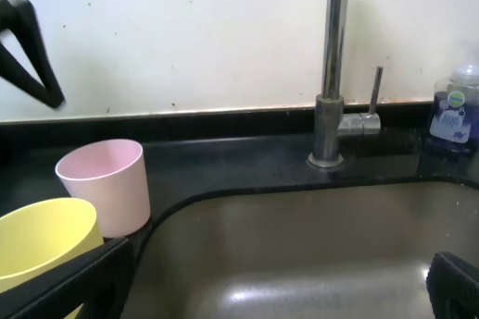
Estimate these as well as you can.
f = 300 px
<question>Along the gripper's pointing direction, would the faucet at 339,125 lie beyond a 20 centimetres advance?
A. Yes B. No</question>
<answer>A.</answer>
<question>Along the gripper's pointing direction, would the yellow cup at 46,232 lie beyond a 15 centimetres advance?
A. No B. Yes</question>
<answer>A.</answer>
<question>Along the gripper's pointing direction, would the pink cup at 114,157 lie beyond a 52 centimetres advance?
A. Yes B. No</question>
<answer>B.</answer>
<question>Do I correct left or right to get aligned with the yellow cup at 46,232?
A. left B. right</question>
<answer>A.</answer>
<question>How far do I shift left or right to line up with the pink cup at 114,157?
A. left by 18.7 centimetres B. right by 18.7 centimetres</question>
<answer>A.</answer>
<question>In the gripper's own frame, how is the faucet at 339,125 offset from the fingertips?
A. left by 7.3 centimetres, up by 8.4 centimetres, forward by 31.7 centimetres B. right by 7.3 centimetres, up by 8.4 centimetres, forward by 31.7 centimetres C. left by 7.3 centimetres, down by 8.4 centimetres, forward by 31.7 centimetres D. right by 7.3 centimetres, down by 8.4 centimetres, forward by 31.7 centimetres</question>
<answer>D.</answer>
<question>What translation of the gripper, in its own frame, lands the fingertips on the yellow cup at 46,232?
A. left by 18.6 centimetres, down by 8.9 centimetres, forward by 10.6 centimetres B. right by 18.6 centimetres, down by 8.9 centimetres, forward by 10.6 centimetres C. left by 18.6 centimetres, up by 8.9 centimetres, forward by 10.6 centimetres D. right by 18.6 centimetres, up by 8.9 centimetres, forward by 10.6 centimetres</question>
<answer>A.</answer>
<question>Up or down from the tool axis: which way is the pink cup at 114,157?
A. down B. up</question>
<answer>A.</answer>
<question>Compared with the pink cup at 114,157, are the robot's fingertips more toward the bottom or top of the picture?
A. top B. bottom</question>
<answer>B.</answer>
